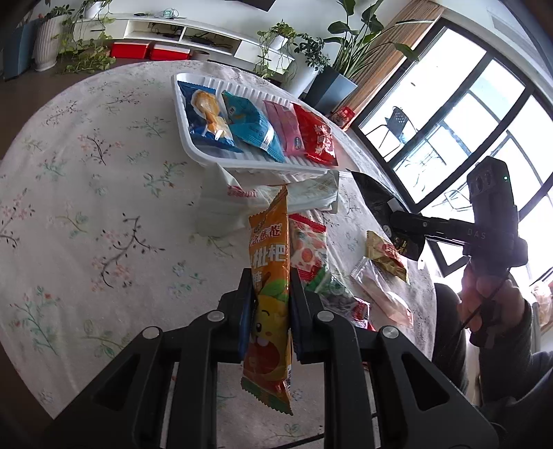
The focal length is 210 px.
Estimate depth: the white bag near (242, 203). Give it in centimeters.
15.5 centimeters.
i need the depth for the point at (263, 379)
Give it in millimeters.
78 millimeters.
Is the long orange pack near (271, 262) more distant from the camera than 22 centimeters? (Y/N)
N.
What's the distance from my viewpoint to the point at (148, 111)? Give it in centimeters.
20.8 centimeters.
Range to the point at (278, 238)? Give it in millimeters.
108 millimeters.
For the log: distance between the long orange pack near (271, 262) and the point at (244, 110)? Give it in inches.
8.5 inches.
